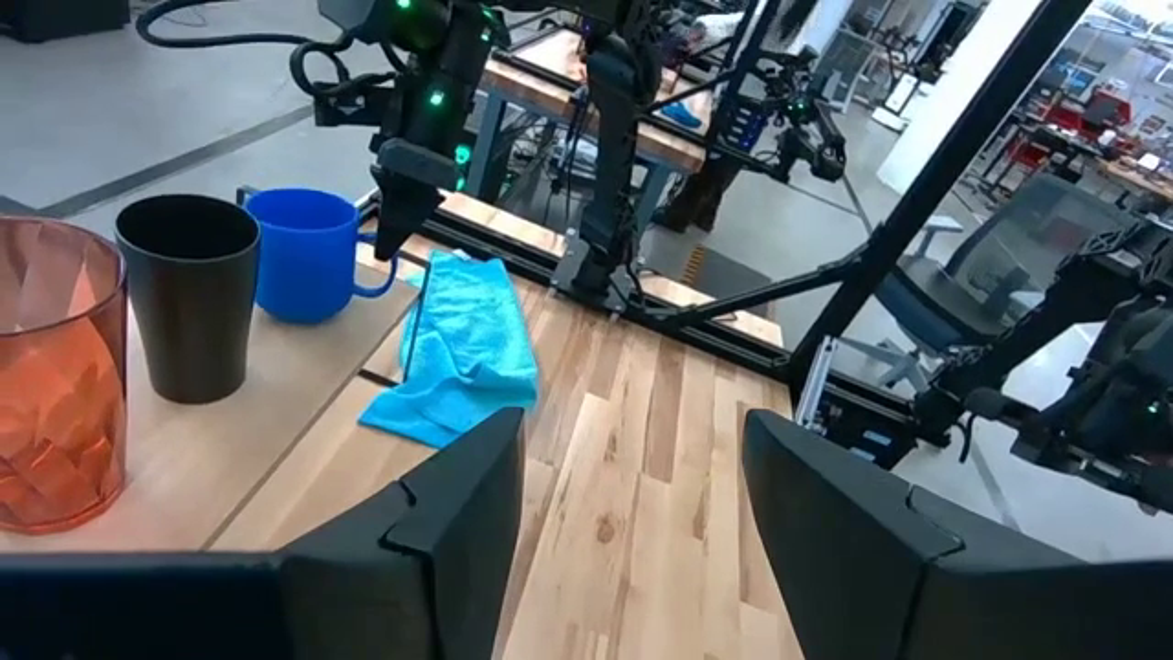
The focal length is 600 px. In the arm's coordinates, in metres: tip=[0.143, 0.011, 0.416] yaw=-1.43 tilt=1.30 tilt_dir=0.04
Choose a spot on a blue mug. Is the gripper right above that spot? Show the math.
Blue mug: pixel (306, 257)
Spot straight below the gripper: below the image
Gap right in the image ≈ -0.172 m
Gap up in the image ≈ 0.331 m
Image right, in the arm's axes = (cos(yaw), sin(yaw)) = (cos(-1.43), sin(-1.43)) = (0.140, -0.990)
Image up, in the arm's axes = (-sin(yaw), cos(yaw)) = (0.990, 0.140)
Move = gap right × image right + gap up × image up = -0.172 × (0.140, -0.990) + 0.331 × (0.990, 0.140) = (0.304, 0.217) m
New position = tip + move = (0.143, 0.011) + (0.304, 0.217) = (0.447, 0.228) m
Length of the move = √(0.304² + 0.217²) = 0.374 m
Lined up (within 0.02 m)? 0.374 ≥ 0.02, so no
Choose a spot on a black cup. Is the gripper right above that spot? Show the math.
Black cup: pixel (189, 235)
Spot straight below the gripper: below the image
Gap right in the image ≈ -0.228 m
Gap up in the image ≈ 0.275 m
Image right, in the arm's axes = (cos(yaw), sin(yaw)) = (cos(-1.43), sin(-1.43)) = (0.140, -0.990)
Image up, in the arm's axes = (-sin(yaw), cos(yaw)) = (0.990, 0.140)
Move = gap right × image right + gap up × image up = -0.228 × (0.140, -0.990) + 0.275 × (0.990, 0.140) = (0.240, 0.264) m
New position = tip + move = (0.143, 0.011) + (0.240, 0.264) = (0.383, 0.275) m
Length of the move = √(0.240² + 0.264²) = 0.357 m
Lined up (within 0.02 m)? 0.357 ≥ 0.02, so no
